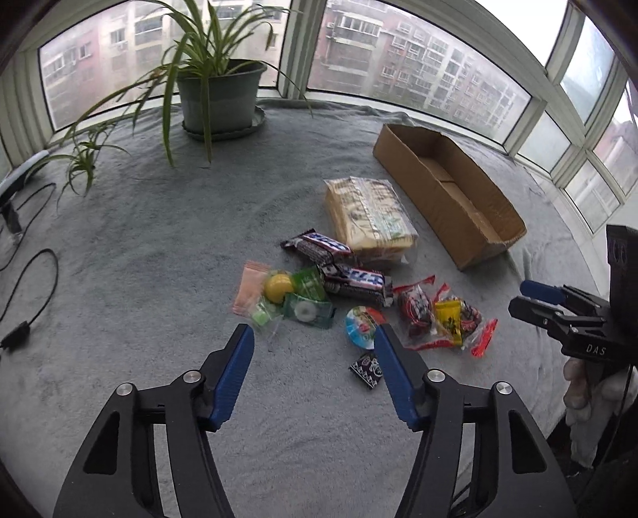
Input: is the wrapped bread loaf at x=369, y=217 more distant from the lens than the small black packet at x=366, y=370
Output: Yes.
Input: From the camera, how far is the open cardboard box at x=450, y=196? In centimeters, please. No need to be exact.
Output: Around 26 cm.
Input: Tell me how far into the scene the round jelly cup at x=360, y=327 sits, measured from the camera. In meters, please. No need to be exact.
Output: Around 0.20 m.
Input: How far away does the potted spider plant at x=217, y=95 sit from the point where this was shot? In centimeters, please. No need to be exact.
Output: Around 26 cm.
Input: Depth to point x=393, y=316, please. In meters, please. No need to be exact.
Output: Around 0.23 m.
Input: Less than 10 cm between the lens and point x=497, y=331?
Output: No.
